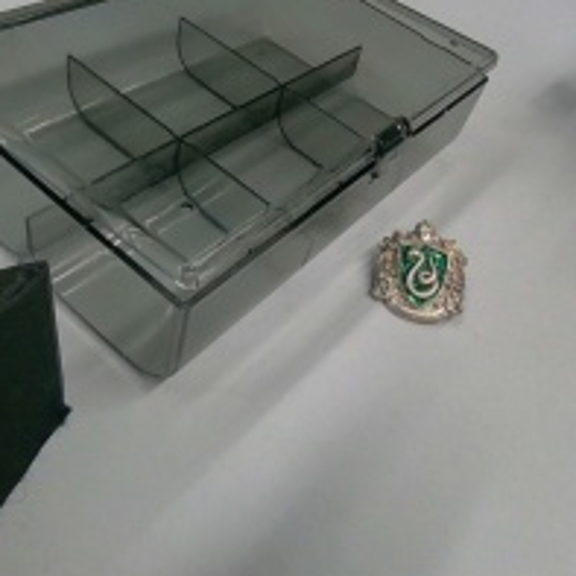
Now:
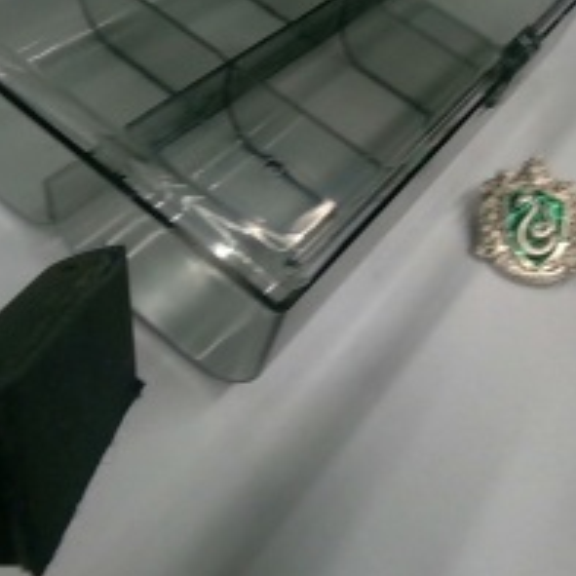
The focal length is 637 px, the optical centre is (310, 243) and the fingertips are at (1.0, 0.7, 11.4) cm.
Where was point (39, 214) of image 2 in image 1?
[21, 247]
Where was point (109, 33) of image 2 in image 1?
[90, 114]
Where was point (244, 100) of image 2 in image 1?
[191, 169]
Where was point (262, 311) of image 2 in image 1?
[173, 310]
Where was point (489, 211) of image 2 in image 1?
[385, 262]
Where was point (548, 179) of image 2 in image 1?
[434, 237]
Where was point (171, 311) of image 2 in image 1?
[119, 323]
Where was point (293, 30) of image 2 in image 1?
[235, 115]
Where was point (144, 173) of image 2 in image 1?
[107, 219]
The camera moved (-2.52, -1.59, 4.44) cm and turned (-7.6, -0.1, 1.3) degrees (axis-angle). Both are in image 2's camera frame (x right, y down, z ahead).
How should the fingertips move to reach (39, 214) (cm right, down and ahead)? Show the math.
Match in image 1: (21, 247)
Lens distortion: small
With the camera's turn undone = (21, 247) rotated by (7.6, 0.1, -1.3) degrees = (19, 169)
Parallax in y = 169 - 214 = -45 px
Pixels from centre = 169 - 243 = -74 px
Depth = (focal length × move down - pixels from centre × move ahead) / parallax = (637 × (-1.59) - (-74) × 4.44) / (-45) = (-1012.83 - (-328.56)) / (-45) = -684.27 / (-45) = 15.2 cm
Right of the camera = (x - centre x) × depth / focal length = (39 - 310) × 15.2 / 637 = -6.5 cm
Down from the camera = (y - centre y) × depth / focal length = (214 - 243) × 15.2 / 637 = -0.7 cm
From the fingertips = (right, down, depth) - fingertips = (-6.5, -0.7, 15.2) - (1.0, 0.7, 11.4) = (-7.5, -1.4, 3.8) cm
Between the fingers? no
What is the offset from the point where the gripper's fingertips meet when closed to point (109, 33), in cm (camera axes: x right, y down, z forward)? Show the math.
Match in image 1: (90, 114)
Lens distortion: small
With the camera's turn undone = (90, 114) rotated by (7.6, 0.1, -1.3) degrees = (79, 28)
Parallax in x = 79 - 109 = -30 px
Pixels from centre = 79 - 310 = -231 px
Depth = (focal length × move right - pixels from centre × move ahead) / parallax = (637 × (-2.52) - (-231) × 4.44) / (-30) = (-1605.24 - (-1025.64)) / (-30) = -579.6 / (-30) = 19.3 cm
Right of the camera = (x - centre x) × depth / focal length = (109 - 310) × 19.3 / 637 = -6.1 cm
Down from the camera = (y - centre y) × depth / focal length = (33 - 243) × 19.3 / 637 = -6.4 cm
From the fingertips = (right, down, depth) - fingertips = (-6.1, -6.4, 19.3) - (1.0, 0.7, 11.4) = (-7.1, -7.1, 7.9) cm
Between the fingers? no
